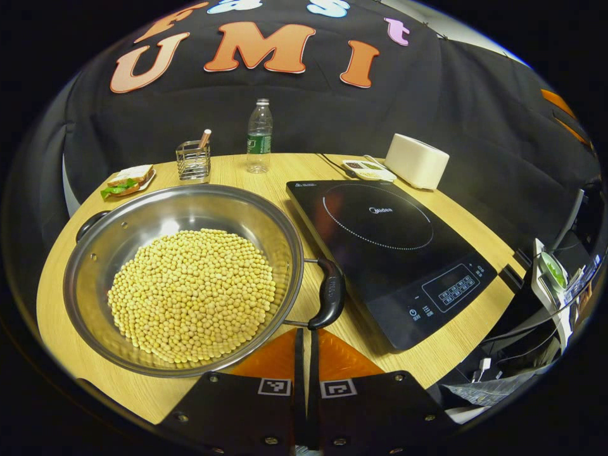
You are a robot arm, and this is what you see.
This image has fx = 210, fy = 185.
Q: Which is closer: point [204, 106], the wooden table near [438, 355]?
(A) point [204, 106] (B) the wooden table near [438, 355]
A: (B)
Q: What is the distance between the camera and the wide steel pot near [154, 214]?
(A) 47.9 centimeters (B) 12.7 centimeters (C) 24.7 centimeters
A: (C)
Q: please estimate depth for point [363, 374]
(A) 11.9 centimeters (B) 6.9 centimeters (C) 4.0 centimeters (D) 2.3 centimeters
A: (B)
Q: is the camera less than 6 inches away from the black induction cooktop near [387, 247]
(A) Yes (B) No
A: (B)
